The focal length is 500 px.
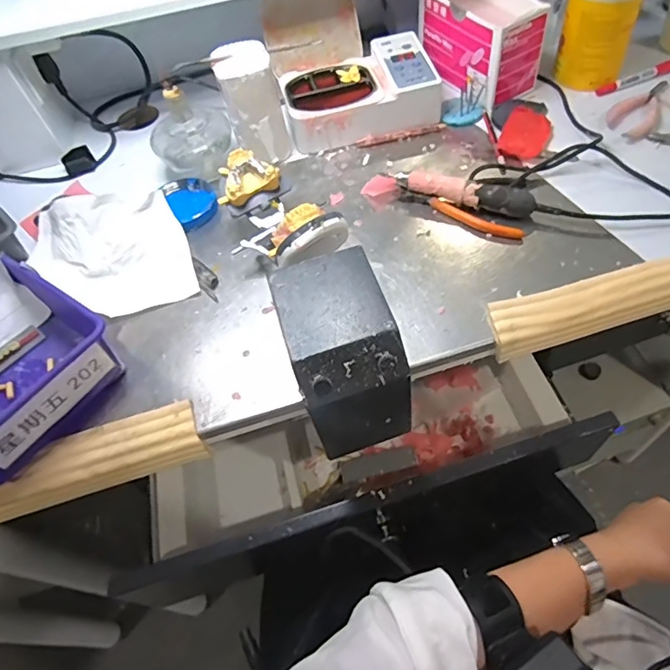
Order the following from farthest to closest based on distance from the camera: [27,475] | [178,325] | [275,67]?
[275,67] > [178,325] > [27,475]

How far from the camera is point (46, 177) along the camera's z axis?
0.646 meters

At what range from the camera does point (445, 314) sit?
0.468 m

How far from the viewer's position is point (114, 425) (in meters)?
0.440

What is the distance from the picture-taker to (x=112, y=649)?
1081mm

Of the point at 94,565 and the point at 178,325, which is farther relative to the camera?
the point at 94,565

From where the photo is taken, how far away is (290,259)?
42.7 centimetres

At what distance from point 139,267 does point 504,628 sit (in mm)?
467

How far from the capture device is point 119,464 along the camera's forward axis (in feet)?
1.403

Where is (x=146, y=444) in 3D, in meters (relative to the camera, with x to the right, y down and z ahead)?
(-0.155, 0.090, 0.428)

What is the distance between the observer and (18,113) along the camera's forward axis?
1.968ft

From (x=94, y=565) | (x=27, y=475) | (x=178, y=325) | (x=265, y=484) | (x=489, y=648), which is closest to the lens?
(x=489, y=648)

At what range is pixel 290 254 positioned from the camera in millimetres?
423

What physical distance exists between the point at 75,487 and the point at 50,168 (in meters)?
0.431

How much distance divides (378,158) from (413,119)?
0.070 m

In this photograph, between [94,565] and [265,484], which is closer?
[265,484]

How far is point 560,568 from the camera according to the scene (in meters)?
0.373

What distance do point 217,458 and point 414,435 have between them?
0.230m

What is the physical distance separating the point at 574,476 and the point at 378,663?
93.1cm

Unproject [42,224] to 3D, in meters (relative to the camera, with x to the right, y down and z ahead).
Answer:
(-0.315, -0.120, 0.554)

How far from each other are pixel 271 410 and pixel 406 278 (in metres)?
0.184

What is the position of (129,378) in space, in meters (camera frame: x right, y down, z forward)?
(-0.188, 0.039, 0.473)

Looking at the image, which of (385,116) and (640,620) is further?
(385,116)
